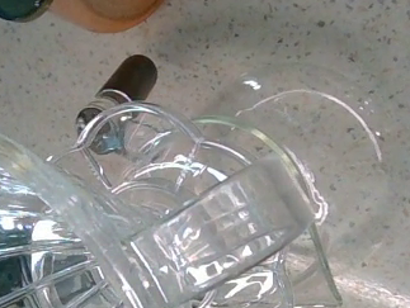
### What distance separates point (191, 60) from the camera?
~304 millimeters

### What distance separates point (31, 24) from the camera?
~358 millimeters

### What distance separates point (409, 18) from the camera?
~247 millimeters

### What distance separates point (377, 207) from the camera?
~265 millimeters

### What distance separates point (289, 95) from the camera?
~279 millimeters

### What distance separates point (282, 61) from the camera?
~278 millimeters

